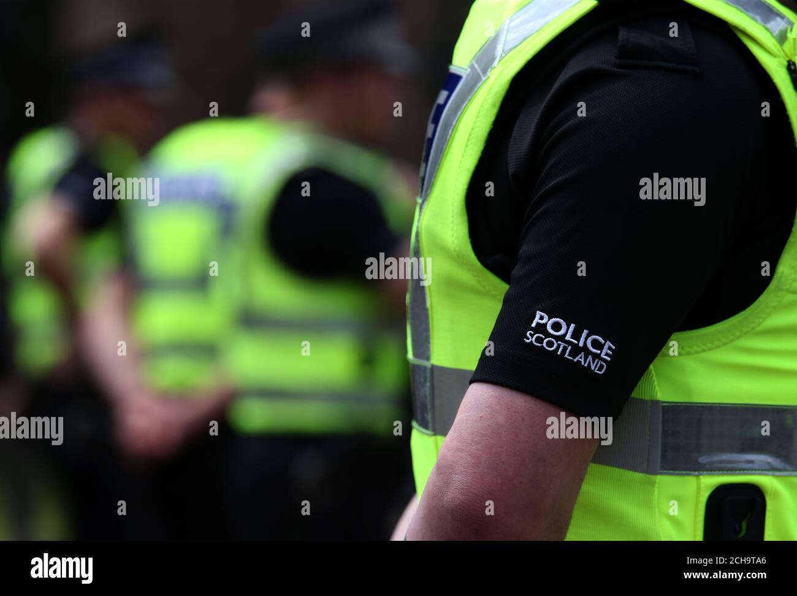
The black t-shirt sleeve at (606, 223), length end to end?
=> 0.31 meters
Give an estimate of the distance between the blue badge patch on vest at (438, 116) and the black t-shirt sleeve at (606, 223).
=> 0.24 meters
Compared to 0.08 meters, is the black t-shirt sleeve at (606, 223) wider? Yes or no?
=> yes
